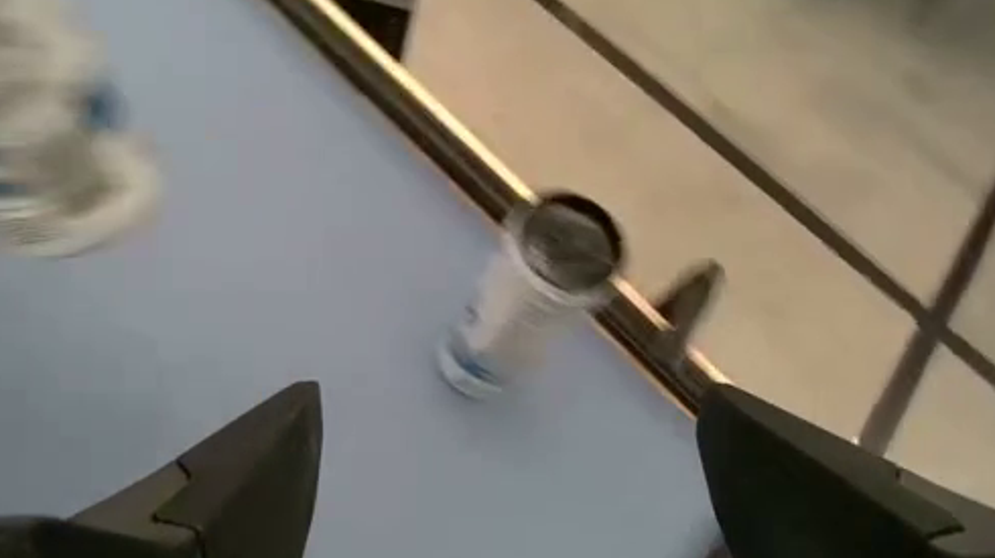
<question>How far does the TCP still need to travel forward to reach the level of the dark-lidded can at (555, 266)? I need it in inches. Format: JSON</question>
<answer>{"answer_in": 7.4}</answer>
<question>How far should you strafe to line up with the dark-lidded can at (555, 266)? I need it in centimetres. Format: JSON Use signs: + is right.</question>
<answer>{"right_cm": 3.3}</answer>
